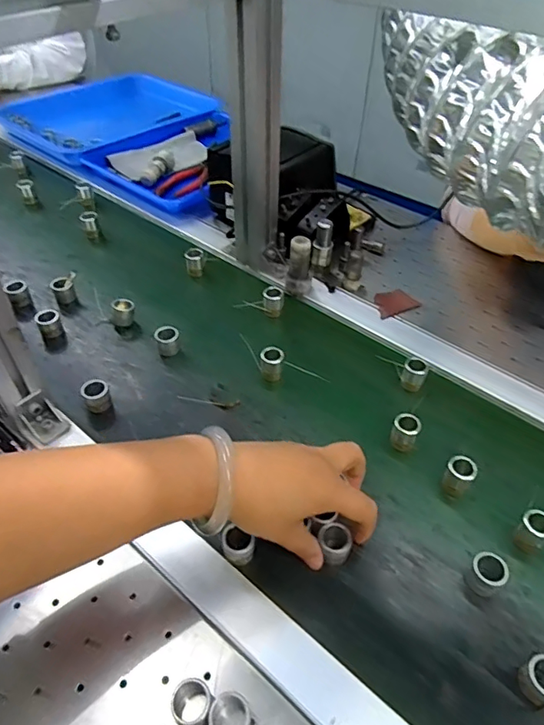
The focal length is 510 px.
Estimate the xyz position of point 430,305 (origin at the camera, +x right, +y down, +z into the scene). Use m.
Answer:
(0.198, -0.071, 0.632)

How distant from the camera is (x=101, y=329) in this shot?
1.973 ft

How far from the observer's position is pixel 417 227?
30.04 inches

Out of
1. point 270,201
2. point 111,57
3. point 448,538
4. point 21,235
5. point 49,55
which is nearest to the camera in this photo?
point 448,538

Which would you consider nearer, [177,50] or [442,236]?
[442,236]

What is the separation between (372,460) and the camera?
0.480 meters

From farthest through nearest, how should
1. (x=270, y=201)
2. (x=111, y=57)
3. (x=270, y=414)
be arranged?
(x=111, y=57) → (x=270, y=201) → (x=270, y=414)

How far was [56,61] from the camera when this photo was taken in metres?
1.095

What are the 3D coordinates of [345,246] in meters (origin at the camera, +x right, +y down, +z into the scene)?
(0.094, -0.149, 0.653)

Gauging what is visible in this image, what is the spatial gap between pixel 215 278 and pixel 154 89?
0.698 m

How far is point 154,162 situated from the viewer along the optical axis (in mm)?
825

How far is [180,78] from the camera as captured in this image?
5.112ft

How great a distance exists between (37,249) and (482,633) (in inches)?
26.45

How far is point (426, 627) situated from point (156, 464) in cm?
23.7

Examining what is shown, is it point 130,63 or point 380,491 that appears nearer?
point 380,491

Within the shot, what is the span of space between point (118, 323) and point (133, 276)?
11.7 centimetres

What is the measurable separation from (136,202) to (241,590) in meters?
0.602

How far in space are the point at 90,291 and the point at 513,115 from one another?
21.16 inches

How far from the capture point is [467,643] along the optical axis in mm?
365

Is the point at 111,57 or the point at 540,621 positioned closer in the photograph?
the point at 540,621

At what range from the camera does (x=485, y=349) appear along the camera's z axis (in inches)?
22.70

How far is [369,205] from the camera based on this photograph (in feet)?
2.560

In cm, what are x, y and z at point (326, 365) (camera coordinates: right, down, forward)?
(6.0, 0.3, 56.6)
